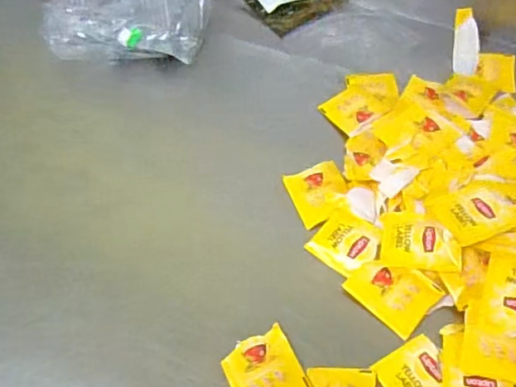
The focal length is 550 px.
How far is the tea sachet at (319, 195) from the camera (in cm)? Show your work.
Edges: (286, 175), (313, 229)
Actual size: about 6.0 cm
Size in pixels = sqrt((313 - 286)^2 + (229 - 175)^2) = 60 px
Depth = focal length * actual size / size in pixels = 550 * 6.0 / 60 = 55.0 cm
